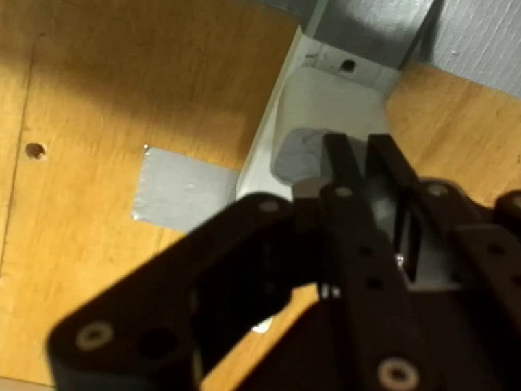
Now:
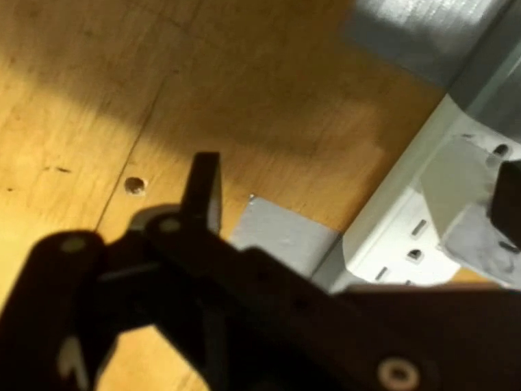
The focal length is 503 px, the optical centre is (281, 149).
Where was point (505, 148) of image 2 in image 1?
[352, 63]
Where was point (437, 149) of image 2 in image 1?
[289, 73]
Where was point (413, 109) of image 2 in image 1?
[274, 41]
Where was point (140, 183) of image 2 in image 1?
[40, 148]
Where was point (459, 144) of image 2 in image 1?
[303, 66]
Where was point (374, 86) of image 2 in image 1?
[232, 22]
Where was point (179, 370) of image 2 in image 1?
hidden
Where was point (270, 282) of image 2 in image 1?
on the gripper
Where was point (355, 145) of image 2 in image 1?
[229, 83]
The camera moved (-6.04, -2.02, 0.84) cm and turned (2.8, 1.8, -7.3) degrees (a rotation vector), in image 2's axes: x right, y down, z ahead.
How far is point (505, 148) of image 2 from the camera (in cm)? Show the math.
Match in image 1: (352, 63)
Lens distortion: small
Without the rotation = (352, 63) rotated by (-2.8, -1.8, 7.3) degrees = (344, 97)
Disparity in x = 344 - 505 = -161 px
Pixels from centre = 344 - 281 = 63 px
Depth = (focal length * move right - pixels from centre * move ahead) / disparity = (503 * (-6.04) - 63 * 0.84) / (-161) = (-3038.12 - 52.92) / (-161) = -3091.04 / (-161) = 19.2 cm
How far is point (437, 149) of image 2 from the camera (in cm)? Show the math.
Match in image 1: (289, 73)
Lens distortion: small
Without the rotation = (289, 73) rotated by (-2.8, -1.8, 7.3) degrees = (281, 99)
Disparity in x = 281 - 437 = -156 px
Pixels from centre = 281 - 281 = 0 px
Depth = (focal length * move right - pixels from centre * move ahead) / disparity = (503 * (-6.04) - 0 * 0.84) / (-156) = (-3038.12 - 0) / (-156) = -3038.12 / (-156) = 19.5 cm
